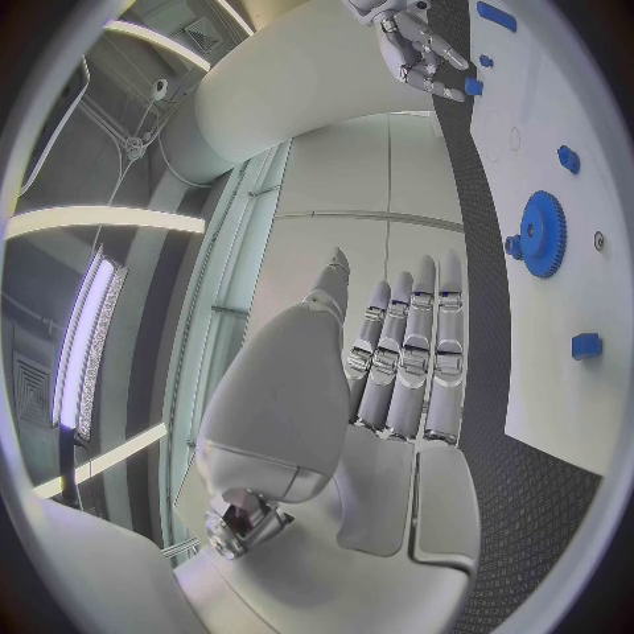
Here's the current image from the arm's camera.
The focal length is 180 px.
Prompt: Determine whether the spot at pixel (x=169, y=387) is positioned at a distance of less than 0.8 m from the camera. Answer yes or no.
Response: No.

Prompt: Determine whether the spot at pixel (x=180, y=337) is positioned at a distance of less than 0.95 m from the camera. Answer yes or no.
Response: No.

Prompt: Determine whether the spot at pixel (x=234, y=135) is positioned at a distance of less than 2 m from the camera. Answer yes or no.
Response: Yes.

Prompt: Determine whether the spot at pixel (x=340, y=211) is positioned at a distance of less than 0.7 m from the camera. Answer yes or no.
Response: No.

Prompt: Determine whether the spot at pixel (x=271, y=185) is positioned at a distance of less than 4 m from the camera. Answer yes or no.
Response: Yes.

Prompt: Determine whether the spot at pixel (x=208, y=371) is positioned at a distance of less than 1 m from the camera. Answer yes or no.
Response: No.

